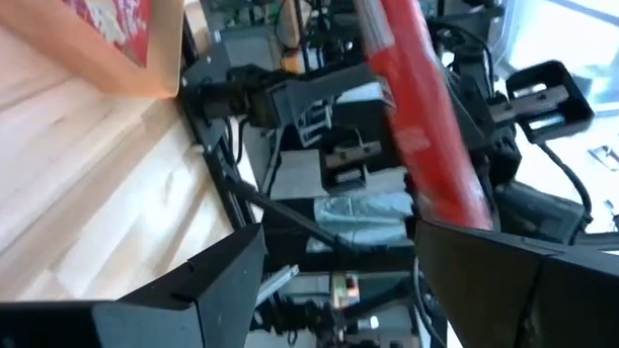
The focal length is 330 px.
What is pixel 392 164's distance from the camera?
0.268m

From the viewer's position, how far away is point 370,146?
0.878ft

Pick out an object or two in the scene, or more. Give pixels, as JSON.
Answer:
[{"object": "bag", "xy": [418, 125]}]

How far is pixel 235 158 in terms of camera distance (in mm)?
594

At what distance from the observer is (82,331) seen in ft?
0.118

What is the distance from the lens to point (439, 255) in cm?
8.7

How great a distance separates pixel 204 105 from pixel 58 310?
1.592 feet

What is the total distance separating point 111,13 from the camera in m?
0.289

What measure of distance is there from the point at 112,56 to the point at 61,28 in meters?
0.036

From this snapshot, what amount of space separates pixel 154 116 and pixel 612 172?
3.469 m

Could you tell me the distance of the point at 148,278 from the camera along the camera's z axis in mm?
378

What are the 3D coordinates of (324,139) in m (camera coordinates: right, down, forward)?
(0.012, -0.029, 0.273)

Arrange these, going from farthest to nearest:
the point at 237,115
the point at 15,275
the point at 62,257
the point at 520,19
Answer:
the point at 520,19 → the point at 237,115 → the point at 62,257 → the point at 15,275

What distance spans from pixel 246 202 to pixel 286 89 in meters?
0.278

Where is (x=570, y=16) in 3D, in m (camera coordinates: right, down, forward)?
(2.230, -1.344, 2.805)

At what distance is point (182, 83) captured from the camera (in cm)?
44.4

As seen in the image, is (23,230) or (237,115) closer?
(23,230)

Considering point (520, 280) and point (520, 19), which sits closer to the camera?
point (520, 280)
